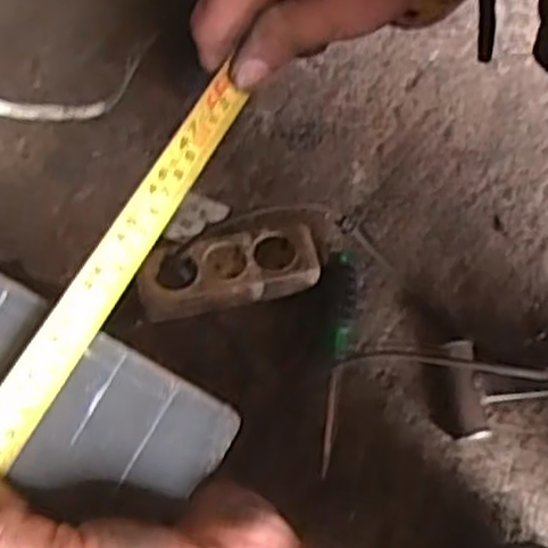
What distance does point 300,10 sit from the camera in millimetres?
352

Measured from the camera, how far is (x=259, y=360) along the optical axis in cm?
75.2

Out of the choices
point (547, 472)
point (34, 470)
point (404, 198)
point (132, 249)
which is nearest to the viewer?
point (34, 470)

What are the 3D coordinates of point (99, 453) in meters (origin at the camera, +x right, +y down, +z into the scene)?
(-0.070, 0.072, 0.329)

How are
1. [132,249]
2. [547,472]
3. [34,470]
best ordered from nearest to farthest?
1. [34,470]
2. [132,249]
3. [547,472]

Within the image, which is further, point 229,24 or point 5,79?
point 5,79

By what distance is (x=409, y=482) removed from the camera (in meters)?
0.72

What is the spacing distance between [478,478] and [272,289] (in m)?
0.24

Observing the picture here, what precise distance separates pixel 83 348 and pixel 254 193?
0.48 metres

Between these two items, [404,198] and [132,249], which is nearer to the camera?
[132,249]

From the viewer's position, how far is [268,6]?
1.171ft

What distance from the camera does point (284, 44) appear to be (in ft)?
1.20

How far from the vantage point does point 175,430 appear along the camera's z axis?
1.106ft

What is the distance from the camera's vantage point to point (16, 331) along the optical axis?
0.34 meters

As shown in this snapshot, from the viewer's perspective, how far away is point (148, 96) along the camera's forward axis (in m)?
0.82

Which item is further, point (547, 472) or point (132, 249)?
point (547, 472)

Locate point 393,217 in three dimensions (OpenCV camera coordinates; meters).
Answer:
(0.112, -0.052, 0.798)

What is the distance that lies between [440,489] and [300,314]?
0.19 meters

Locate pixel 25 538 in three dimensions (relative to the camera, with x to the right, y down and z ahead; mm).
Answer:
(-88, 93, 286)

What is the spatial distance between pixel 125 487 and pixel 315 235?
0.48 meters

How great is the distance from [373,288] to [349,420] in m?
0.12

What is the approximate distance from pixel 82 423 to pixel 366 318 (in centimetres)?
46.9

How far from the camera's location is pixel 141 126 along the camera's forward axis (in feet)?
2.70
